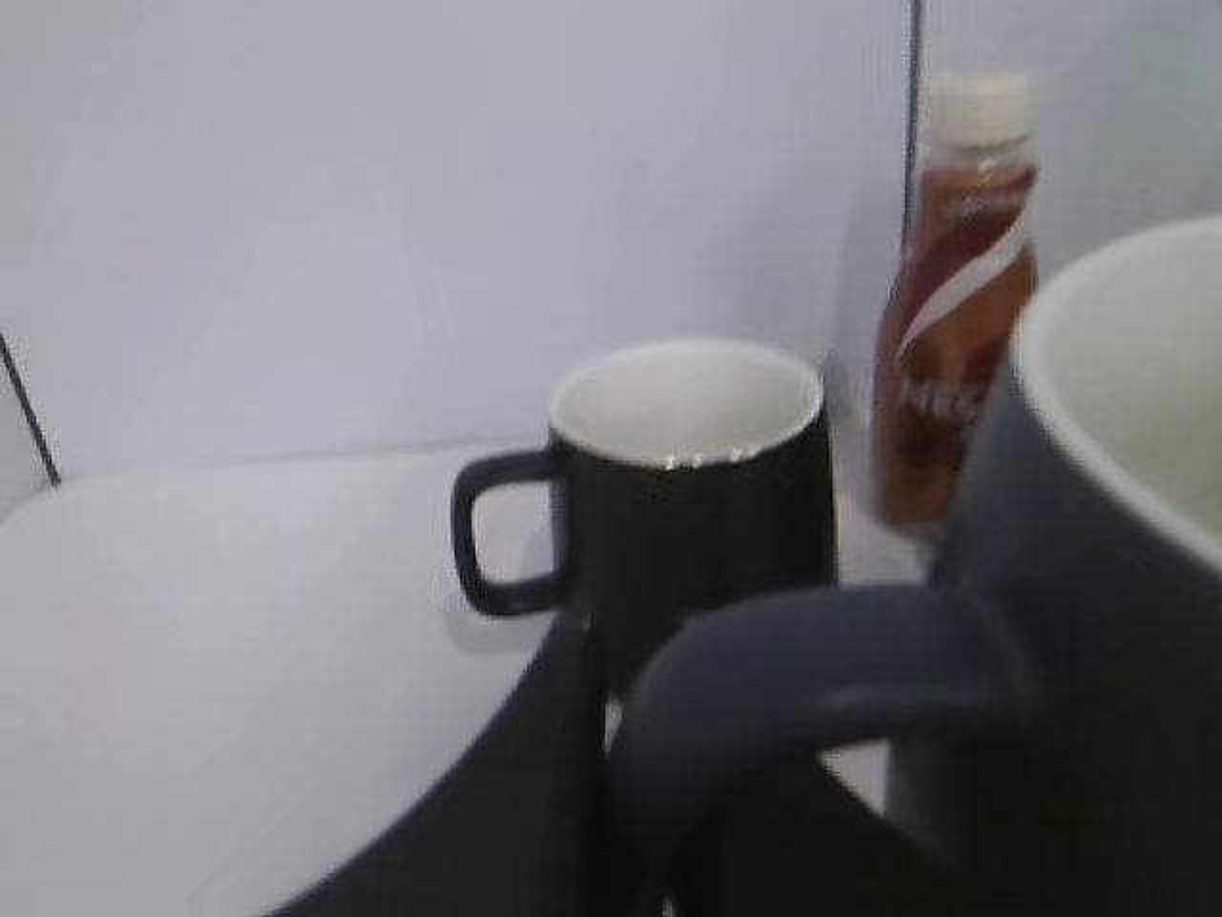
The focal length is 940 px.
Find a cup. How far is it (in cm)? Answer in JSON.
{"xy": [684, 463], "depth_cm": 23.6}
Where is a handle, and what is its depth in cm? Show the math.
Location: (774, 679)
Opposite edges: (609, 775), (998, 616)
Apparent size = √((998 - 609)² + (775 - 616)²) = 420 px
Actual size ≈ 3.5 cm
Distance from the camera = focal length × actual size / apparent size = 940 × 3.5 / 420 = 7.8 cm
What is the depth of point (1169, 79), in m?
0.374
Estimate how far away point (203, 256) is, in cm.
39.0
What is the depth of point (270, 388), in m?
0.417
